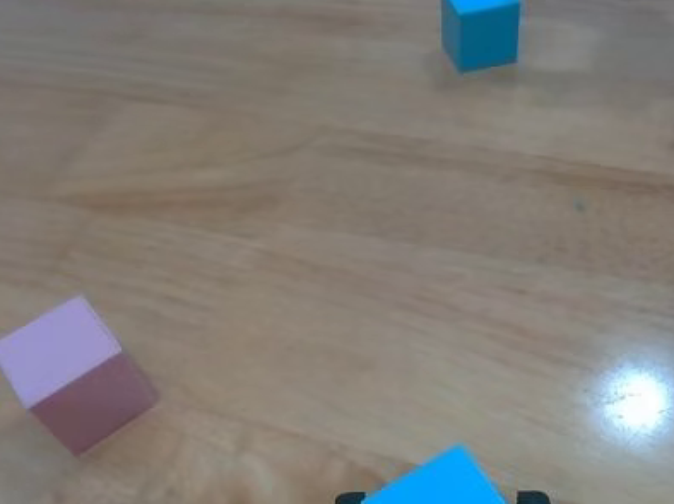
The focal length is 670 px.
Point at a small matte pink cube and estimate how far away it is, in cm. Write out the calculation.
Pixel: (64, 364)
Edges: (36, 319), (112, 433)
Size in the image = √((112 − 36)² + (433 − 319)²) = 137 px
Real size ≈ 4.2 cm
Distance = focal length × real size / size in the image = 670 × 4.2 / 137 = 20.5 cm
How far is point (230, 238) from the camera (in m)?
0.266
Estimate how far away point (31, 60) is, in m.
0.360
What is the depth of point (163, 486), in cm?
20.3
